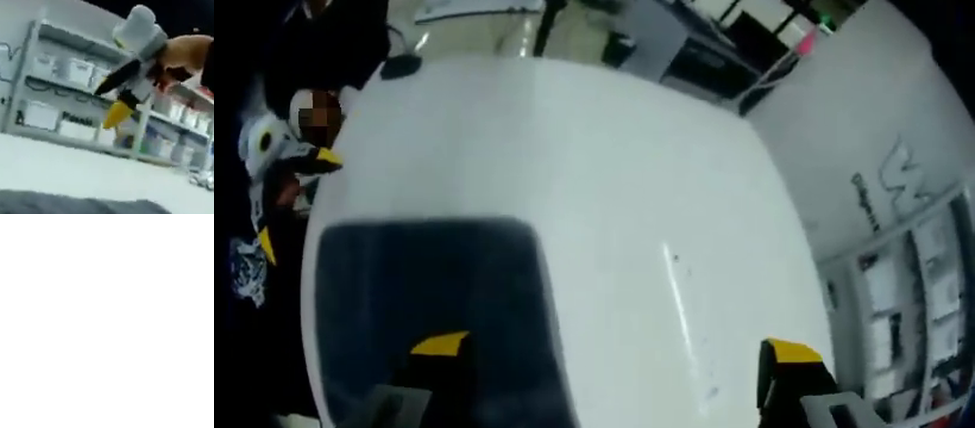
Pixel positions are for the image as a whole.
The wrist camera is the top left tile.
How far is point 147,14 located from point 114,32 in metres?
0.060

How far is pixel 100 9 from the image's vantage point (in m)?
3.220

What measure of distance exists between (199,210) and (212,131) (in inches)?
128.21

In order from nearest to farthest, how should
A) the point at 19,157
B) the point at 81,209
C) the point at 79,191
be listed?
1. the point at 81,209
2. the point at 79,191
3. the point at 19,157

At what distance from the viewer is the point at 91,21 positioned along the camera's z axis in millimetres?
3148

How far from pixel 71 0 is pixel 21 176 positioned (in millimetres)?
3021

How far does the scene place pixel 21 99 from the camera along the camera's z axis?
8.824 feet

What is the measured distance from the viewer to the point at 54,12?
9.486ft

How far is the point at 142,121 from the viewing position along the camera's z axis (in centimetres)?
280.1

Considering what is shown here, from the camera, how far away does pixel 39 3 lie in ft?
9.132

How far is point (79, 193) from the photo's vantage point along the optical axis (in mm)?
487

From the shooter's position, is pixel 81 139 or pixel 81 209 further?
pixel 81 139

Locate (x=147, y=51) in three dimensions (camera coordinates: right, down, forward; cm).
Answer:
(6.3, -8.7, 35.6)

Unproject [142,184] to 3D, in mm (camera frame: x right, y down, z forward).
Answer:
(129, 264, 781)

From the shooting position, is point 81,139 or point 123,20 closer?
point 81,139

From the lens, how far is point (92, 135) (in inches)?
111.27

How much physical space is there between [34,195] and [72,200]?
73mm

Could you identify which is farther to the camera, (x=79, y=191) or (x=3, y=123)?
(x=3, y=123)

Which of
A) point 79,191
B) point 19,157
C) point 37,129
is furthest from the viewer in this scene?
point 37,129

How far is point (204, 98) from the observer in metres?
3.490

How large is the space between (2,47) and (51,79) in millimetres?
893

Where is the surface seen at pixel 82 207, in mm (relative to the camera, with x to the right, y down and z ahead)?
(-37, 163, 355)

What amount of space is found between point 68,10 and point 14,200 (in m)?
3.063
